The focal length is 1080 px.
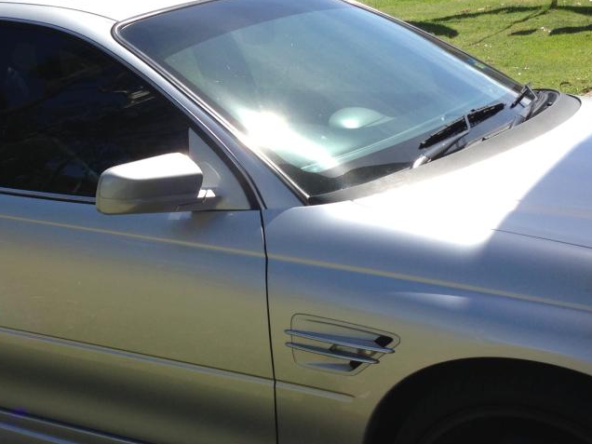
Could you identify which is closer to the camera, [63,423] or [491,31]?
[63,423]

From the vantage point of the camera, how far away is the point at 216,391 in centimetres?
284

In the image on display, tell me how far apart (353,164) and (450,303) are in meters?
0.60

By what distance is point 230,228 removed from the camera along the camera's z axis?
9.06ft

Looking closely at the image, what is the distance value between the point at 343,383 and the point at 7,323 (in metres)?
1.07

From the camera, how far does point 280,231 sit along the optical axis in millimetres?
2707

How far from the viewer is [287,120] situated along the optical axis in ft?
9.97

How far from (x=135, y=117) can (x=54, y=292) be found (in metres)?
0.55

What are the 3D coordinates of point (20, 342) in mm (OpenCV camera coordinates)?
(-809, 353, 3116)

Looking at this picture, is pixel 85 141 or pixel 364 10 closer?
pixel 85 141

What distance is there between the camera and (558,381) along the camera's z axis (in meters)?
2.43

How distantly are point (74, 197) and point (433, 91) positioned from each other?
4.04 ft

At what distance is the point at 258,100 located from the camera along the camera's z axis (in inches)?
121

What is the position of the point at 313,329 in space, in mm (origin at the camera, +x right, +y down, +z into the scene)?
(41, 260, 2649)

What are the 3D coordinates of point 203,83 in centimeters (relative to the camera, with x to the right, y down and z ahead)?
(-26, -39, 306)

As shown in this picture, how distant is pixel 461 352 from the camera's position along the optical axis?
2.47 m

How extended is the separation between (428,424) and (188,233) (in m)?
0.77

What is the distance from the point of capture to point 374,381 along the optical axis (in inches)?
102

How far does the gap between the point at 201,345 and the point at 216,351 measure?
0.15ft

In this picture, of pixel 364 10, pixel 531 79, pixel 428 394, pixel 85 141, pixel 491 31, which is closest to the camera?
pixel 428 394

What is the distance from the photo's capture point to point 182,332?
2.83 metres

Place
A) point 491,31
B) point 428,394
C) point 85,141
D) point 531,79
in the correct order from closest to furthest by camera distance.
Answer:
point 428,394
point 85,141
point 531,79
point 491,31

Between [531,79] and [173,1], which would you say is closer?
[173,1]
